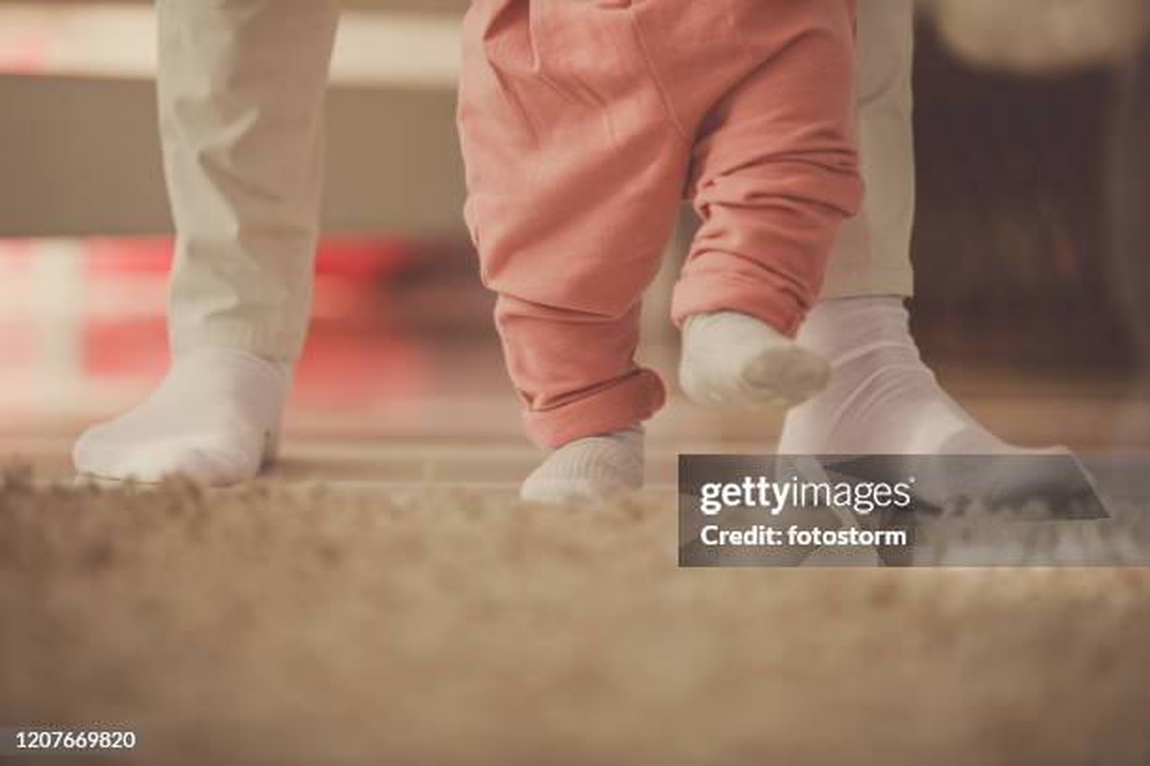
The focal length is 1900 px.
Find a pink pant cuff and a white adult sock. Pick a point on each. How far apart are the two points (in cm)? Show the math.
Pink pant cuff: pixel (598, 412), depth ≈ 136.9 cm
White adult sock: pixel (878, 389), depth ≈ 135.9 cm
Gap in the image plane ≈ 20.1 cm
Depth gap = 136.9 - 135.9 = 1.0 cm
Distance = √(gap in the image plane² + depth gap²) = √(20.1² + 1.0²) = 20.1 cm
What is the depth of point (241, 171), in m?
1.542
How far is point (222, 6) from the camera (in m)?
1.523
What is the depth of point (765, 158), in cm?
126.1
